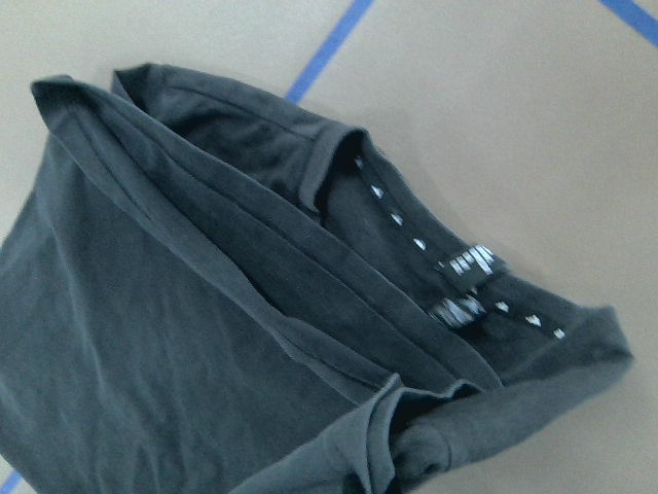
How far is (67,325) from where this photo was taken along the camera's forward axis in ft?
1.194

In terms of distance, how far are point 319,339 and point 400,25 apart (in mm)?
196

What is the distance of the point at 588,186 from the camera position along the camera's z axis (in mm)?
264

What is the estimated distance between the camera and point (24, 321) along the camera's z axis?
37.4 centimetres

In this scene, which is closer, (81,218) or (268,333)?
(268,333)

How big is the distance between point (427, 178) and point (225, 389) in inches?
7.85

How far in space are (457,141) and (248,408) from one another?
224 mm

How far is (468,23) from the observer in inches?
10.60

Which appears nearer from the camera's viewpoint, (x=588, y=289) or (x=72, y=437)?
(x=588, y=289)

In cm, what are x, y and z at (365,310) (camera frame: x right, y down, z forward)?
(2.2, 4.0, 29.7)

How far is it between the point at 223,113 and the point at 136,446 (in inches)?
10.01

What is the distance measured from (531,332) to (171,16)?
301mm

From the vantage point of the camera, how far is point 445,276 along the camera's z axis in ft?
0.938

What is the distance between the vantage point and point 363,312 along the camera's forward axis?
297 millimetres

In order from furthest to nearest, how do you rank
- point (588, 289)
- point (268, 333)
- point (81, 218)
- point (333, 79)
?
1. point (81, 218)
2. point (268, 333)
3. point (333, 79)
4. point (588, 289)

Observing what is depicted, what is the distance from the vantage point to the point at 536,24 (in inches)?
10.26

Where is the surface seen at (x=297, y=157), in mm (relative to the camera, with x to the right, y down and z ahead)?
(-20, -54, 294)

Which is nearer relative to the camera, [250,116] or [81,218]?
[250,116]

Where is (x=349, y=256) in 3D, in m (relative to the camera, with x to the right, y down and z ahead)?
(0.012, 0.007, 0.296)

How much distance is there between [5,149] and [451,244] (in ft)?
1.099

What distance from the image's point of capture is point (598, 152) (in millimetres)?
260

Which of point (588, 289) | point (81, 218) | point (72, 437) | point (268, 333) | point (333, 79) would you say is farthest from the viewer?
point (72, 437)

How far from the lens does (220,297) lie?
326mm
